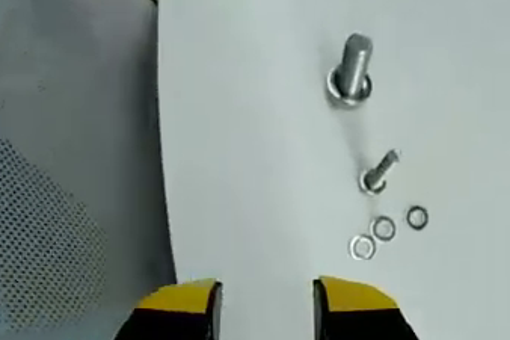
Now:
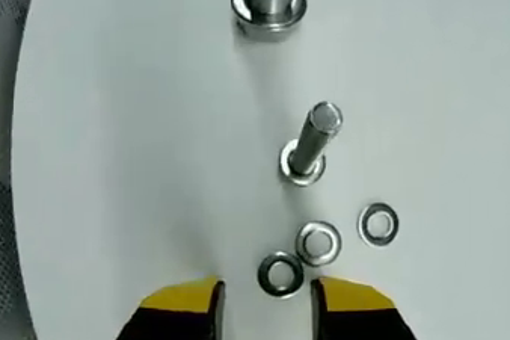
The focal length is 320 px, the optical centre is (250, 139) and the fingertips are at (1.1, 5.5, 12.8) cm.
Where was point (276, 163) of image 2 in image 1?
[357, 184]
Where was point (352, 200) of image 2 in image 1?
[400, 204]
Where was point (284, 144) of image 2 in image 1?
[361, 172]
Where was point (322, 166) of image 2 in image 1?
[383, 184]
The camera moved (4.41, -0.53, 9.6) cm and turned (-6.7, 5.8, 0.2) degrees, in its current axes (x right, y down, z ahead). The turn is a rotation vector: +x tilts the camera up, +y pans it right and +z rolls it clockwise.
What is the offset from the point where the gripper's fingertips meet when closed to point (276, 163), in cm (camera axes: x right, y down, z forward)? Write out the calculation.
Same point in image 1: (357, 184)
Lens distortion: too large to triangulate
Estimated depth ≈ 14.2 cm
Right of the camera = (x − centre x) × depth / focal length = (276 − 250) × 14.2 / 320 = 1.2 cm
Down from the camera = (y − centre y) × depth / focal length = (163 − 139) × 14.2 / 320 = 1.1 cm
From the fingertips = (right, down, depth) − fingertips = (1.2, 1.1, 14.2) − (1.1, 5.5, 12.8) = (0.1, -4.4, 1.4) cm
Would closing now pinch that exact spot? no
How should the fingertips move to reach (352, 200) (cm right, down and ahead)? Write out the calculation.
Same point in image 1: (400, 204)
Lens distortion: too large to triangulate
Estimated depth ≈ 13.6 cm
Right of the camera ≈ 4.5 cm
Down from the camera ≈ 2.7 cm
From the fingertips = (right, down, depth) − fingertips = (4.5, 2.7, 13.6) − (1.1, 5.5, 12.8) = (3.4, -2.8, 0.8) cm
Would closing now pinch that exact spot? no
